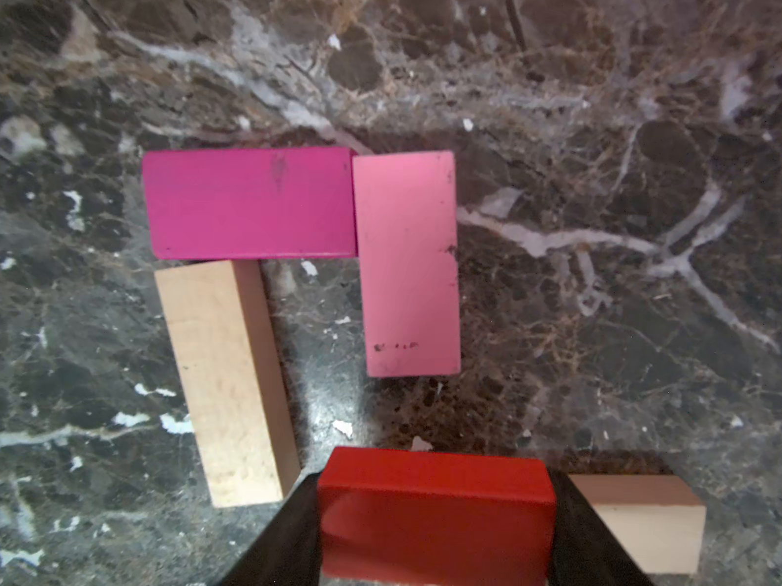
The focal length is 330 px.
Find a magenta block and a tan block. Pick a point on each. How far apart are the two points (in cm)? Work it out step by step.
Magenta block: at (248, 203), depth ~ 9.4 cm
Tan block: at (227, 380), depth ~ 10.3 cm
Offset in the image plane ~ 5.0 cm
Depth offset = 10.3 - 9.4 = 0.9 cm
Distance = sqrt(offset in the image plane**2 + depth offset**2) = sqrt(5.0**2 + 0.9**2) = 5.1 cm
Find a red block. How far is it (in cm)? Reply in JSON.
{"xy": [434, 512], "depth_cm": 8.0}
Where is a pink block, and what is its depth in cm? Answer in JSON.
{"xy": [406, 262], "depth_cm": 9.6}
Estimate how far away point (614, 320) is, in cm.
11.2
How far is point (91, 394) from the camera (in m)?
0.121
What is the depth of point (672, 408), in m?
0.116
